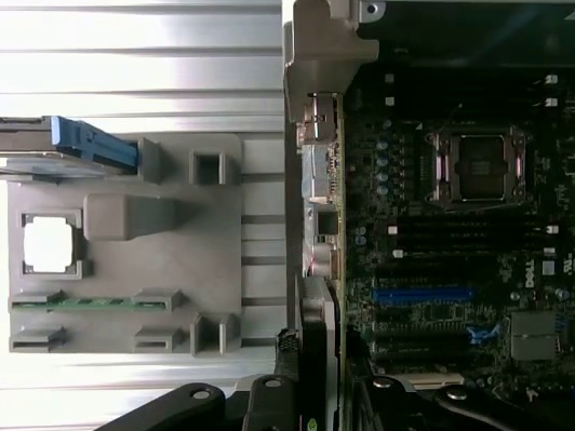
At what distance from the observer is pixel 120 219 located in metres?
0.264

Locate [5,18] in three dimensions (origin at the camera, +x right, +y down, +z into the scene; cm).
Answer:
(-26.6, -18.6, 40.9)

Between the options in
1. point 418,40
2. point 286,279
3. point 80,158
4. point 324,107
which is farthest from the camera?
point 286,279

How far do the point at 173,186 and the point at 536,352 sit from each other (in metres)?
0.376

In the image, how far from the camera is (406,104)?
0.385 m

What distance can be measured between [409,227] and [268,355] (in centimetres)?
18.1

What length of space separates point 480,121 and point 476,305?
171mm

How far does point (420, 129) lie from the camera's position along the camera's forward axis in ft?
1.271

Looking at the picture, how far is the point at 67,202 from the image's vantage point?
0.402m

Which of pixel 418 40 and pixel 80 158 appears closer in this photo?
pixel 80 158

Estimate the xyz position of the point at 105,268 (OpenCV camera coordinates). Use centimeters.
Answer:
(-17.1, 5.0, 40.4)

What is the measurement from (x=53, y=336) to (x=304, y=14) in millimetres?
379

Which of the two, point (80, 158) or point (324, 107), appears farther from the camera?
point (80, 158)

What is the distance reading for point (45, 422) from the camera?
16.29 inches

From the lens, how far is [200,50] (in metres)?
0.407

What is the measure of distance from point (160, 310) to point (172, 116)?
181mm

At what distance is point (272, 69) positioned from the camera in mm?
407

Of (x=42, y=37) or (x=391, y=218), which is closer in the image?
(x=391, y=218)

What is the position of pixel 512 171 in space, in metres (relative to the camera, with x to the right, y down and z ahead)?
(0.208, -0.041, 0.384)

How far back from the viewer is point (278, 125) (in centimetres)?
40.8

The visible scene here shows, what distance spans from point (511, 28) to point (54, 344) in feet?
1.508

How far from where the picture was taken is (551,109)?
14.94 inches

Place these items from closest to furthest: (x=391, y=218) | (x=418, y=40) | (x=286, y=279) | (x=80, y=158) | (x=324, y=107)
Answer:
1. (x=324, y=107)
2. (x=80, y=158)
3. (x=418, y=40)
4. (x=391, y=218)
5. (x=286, y=279)
